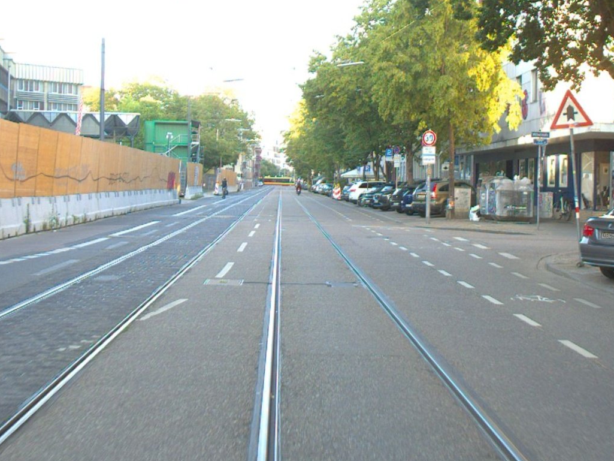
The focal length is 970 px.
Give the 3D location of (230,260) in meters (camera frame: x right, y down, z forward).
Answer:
(-1.40, 0.52, 17.78)

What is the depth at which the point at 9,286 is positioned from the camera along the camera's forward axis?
43.2 ft

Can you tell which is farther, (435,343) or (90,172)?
(90,172)

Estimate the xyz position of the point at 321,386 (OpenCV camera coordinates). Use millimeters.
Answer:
(109, 1090, 7171)

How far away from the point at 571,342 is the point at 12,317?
5.78 metres

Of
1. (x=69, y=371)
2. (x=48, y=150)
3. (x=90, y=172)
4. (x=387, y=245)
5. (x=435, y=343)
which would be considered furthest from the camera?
(x=90, y=172)

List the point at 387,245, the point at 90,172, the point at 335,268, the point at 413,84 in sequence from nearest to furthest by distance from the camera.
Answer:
the point at 335,268, the point at 387,245, the point at 90,172, the point at 413,84

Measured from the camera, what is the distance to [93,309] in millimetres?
10931

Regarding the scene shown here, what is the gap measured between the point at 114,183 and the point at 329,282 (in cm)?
2953

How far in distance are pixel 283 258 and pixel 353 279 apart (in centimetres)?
384

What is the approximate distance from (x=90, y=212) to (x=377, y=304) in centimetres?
2613

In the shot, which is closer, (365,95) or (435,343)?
(435,343)

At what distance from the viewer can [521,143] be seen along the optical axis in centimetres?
4711

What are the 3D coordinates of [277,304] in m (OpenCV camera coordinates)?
(-0.36, 0.86, 11.78)

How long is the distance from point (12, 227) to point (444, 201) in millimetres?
24437

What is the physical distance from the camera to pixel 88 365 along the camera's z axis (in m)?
7.80

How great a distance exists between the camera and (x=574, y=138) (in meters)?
39.5

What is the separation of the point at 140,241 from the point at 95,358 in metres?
14.4

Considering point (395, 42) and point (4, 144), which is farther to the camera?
point (395, 42)

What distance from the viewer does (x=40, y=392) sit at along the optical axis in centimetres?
679

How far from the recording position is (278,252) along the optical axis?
2044cm

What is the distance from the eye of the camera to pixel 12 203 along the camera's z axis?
26.5m

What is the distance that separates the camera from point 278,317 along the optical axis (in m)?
11.1
